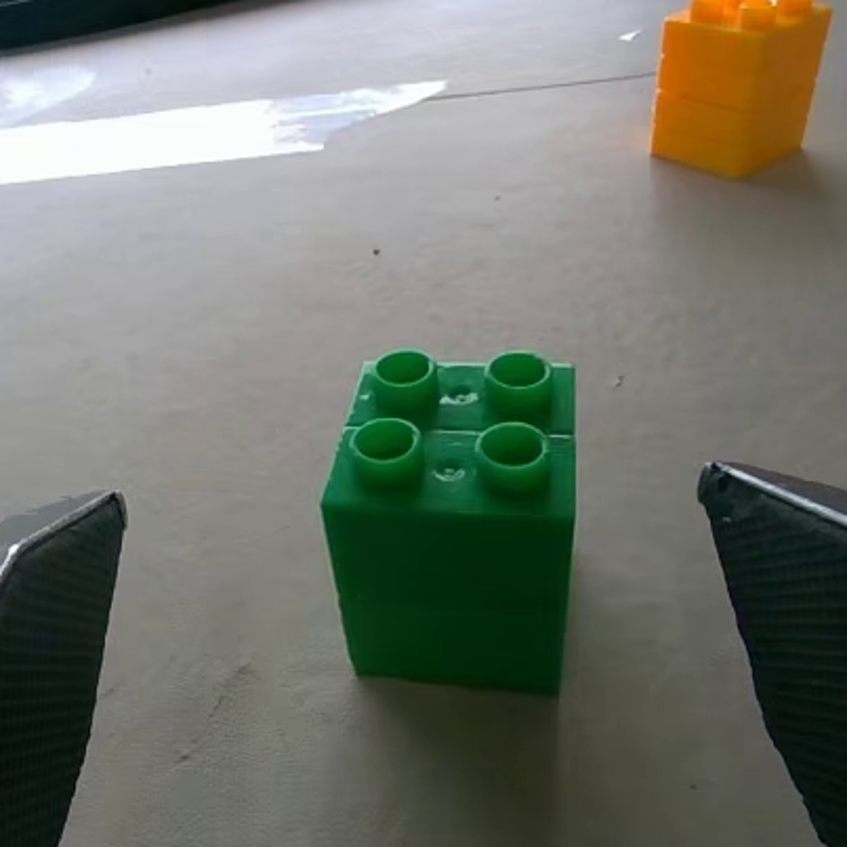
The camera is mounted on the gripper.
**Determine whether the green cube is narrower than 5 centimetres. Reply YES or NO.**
YES.

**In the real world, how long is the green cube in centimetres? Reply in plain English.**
close to 5.0 centimetres

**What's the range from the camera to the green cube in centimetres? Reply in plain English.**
It's about 10.7 centimetres away.

